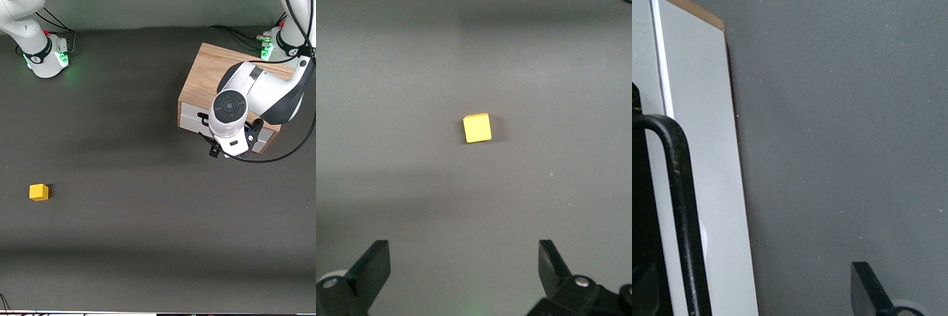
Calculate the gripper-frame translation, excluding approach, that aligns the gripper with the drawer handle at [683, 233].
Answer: 3.6 centimeters left, 2.5 centimeters up
